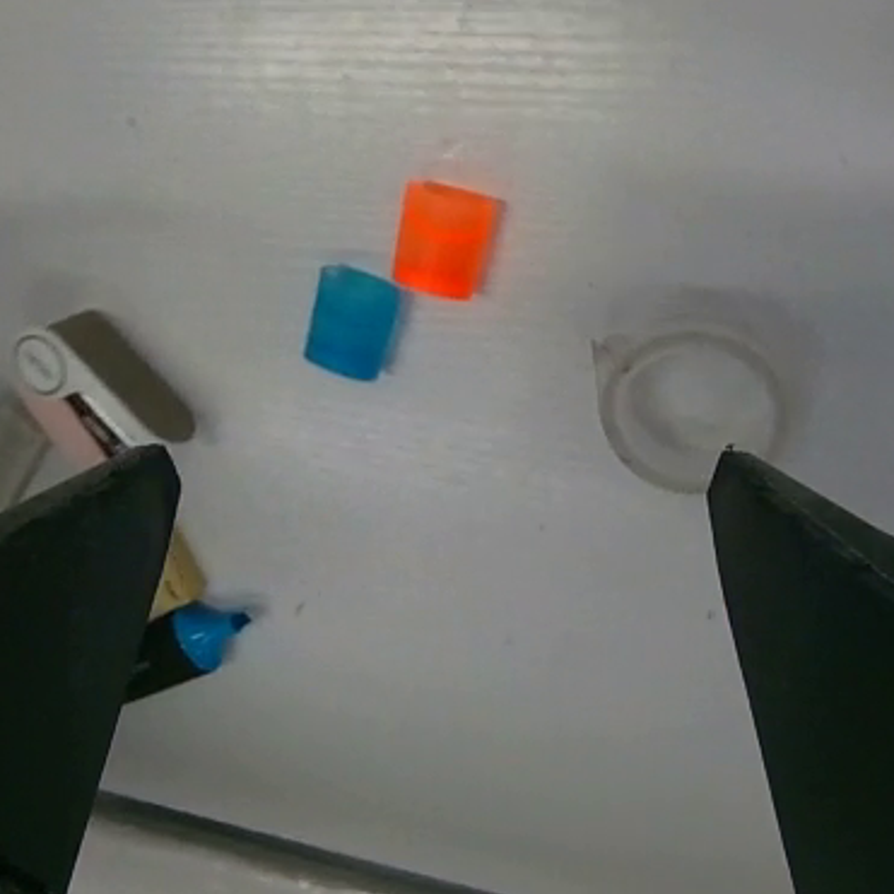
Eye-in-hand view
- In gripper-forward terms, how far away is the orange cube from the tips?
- 12.4 centimeters
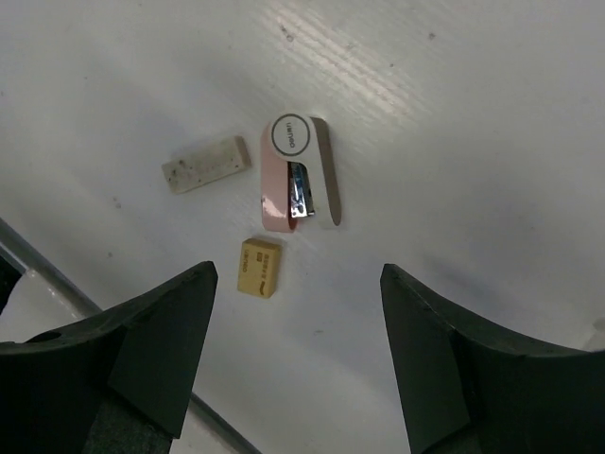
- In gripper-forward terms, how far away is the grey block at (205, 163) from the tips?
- 8.8 centimeters
